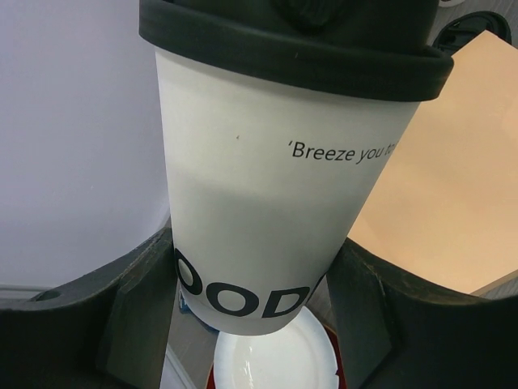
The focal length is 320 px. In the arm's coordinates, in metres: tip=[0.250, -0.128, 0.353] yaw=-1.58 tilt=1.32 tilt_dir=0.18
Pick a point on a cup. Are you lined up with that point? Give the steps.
Cup: at (279, 149)
Spot straight below the gripper: (252, 235)
Error right in the picture ≈ 0.053 m
Error up in the picture ≈ 0.000 m
Picture right, in the arm's axes = (cos(yaw), sin(yaw)) = (cos(-1.58), sin(-1.58)) = (-0.009, -1.000)
Picture up, in the arm's axes = (-sin(yaw), cos(yaw)) = (1.000, -0.009)
Move = error right × picture right + error up × picture up = 0.053 × (-0.009, -1.000) + 0.000 × (1.000, -0.009) = (0.000, -0.053) m
Target = tip + move = (0.250, -0.128) + (0.000, -0.053) = (0.250, -0.181) m
Length of the move = √(0.000² + (-0.053)²) = 0.053 m
Lined up (within 0.02 m)? 0.053 ≥ 0.02, so no
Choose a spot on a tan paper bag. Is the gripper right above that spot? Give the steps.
Tan paper bag: at (438, 216)
Spot straight below the gripper: (252, 235)
Error right in the picture ≈ 0.055 m
Error up in the picture ≈ 0.058 m
Picture right, in the arm's axes = (cos(yaw), sin(yaw)) = (cos(-1.58), sin(-1.58)) = (-0.009, -1.000)
Picture up, in the arm's axes = (-sin(yaw), cos(yaw)) = (1.000, -0.009)
Move = error right × picture right + error up × picture up = 0.055 × (-0.009, -1.000) + 0.058 × (1.000, -0.009) = (0.058, -0.056) m
Target = tip + move = (0.250, -0.128) + (0.058, -0.056) = (0.308, -0.184) m
Length of the move = √(0.058² + (-0.056)²) = 0.081 m
Lined up (within 0.02 m)? 0.081 ≥ 0.02, so no
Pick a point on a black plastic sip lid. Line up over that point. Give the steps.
Black plastic sip lid: at (350, 48)
Spot straight below the gripper: (252, 235)
Error right in the picture ≈ 0.076 m
Error up in the picture ≈ 0.011 m
Picture right, in the arm's axes = (cos(yaw), sin(yaw)) = (cos(-1.58), sin(-1.58)) = (-0.009, -1.000)
Picture up, in the arm's axes = (-sin(yaw), cos(yaw)) = (1.000, -0.009)
Move = error right × picture right + error up × picture up = 0.076 × (-0.009, -1.000) + 0.011 × (1.000, -0.009) = (0.010, -0.076) m
Target = tip + move = (0.250, -0.128) + (0.010, -0.076) = (0.260, -0.204) m
Length of the move = √(0.010² + (-0.076)²) = 0.077 m
Lined up before moving (within 0.02 m)? 0.077 ≥ 0.02, so no
